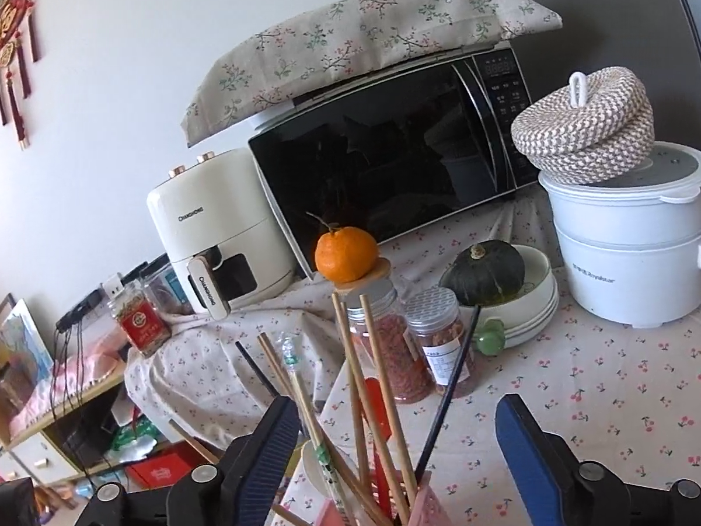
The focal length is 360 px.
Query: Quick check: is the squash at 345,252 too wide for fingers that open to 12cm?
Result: No
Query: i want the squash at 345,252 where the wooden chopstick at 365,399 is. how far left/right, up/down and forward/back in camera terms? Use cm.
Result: 4.4 right, then 12.8 down, then 21.2 back
